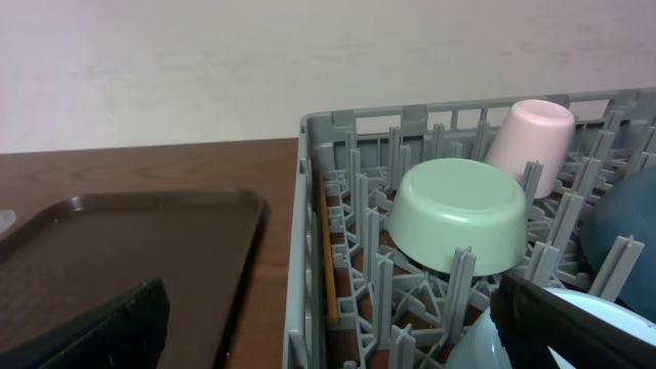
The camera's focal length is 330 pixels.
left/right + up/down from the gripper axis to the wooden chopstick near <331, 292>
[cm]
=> Shift 0.5 centimeters to the right and 13.3 centimeters down.
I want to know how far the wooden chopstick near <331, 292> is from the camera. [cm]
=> Roughly 28.5 centimeters.
